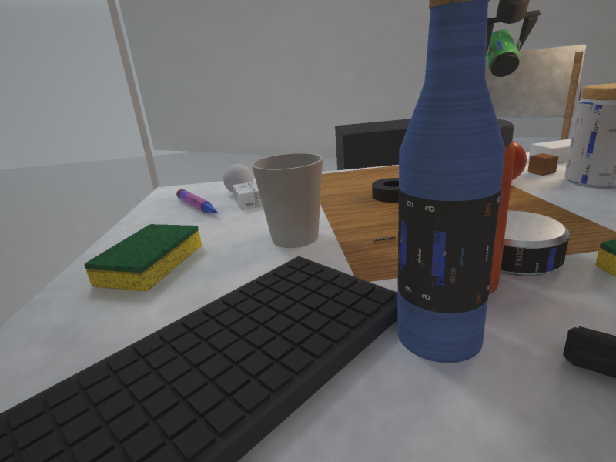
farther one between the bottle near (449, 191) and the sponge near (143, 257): the sponge
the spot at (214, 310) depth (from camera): 309 millimeters
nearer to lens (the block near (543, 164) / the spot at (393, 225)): the spot at (393, 225)
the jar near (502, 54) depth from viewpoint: 946 millimeters
